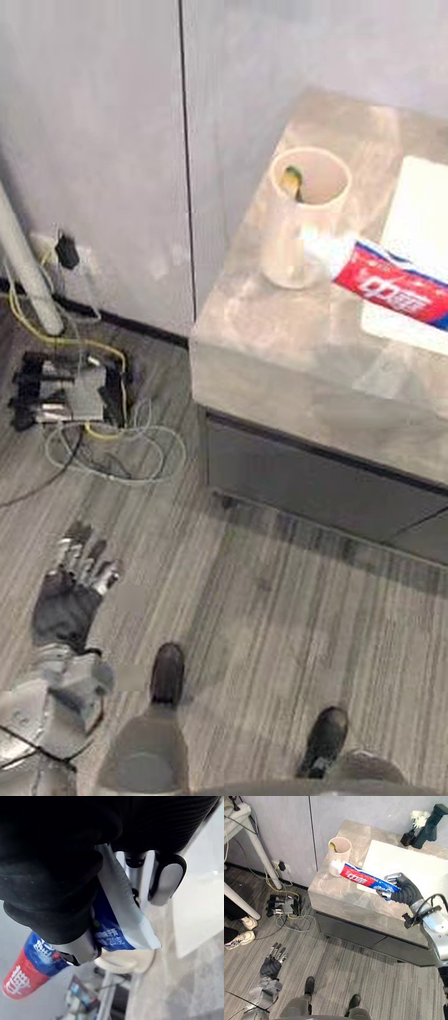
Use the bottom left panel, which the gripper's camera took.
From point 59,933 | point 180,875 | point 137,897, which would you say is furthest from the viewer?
point 137,897

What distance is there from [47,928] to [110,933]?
0.044m

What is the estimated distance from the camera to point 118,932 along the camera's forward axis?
0.095 m

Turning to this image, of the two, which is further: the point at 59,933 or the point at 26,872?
the point at 59,933

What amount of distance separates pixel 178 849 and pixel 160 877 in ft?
0.071

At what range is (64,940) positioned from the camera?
0.242 ft

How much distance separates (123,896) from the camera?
0.087m

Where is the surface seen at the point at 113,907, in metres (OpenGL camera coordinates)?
(0.001, 0.000, -0.089)

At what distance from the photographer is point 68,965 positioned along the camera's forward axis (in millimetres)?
116

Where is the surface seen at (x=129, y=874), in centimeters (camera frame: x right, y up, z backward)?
(1.5, 2.9, -11.8)

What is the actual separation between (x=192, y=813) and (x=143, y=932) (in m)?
0.071

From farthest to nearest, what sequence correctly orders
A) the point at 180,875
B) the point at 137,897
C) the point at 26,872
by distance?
the point at 137,897 → the point at 180,875 → the point at 26,872

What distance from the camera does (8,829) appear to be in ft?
0.124

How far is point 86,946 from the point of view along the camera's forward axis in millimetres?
87

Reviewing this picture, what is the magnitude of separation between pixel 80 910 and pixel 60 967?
0.256 ft

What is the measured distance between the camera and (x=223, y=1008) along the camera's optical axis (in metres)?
0.100

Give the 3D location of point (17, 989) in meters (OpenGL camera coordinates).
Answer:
(-0.099, -0.085, -0.147)

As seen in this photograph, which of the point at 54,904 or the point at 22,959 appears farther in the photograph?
the point at 22,959

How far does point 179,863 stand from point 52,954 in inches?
4.53

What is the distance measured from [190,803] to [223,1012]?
0.143 metres

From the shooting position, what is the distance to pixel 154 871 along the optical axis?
103 millimetres

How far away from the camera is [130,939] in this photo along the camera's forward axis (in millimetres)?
97

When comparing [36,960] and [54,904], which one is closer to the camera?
[54,904]
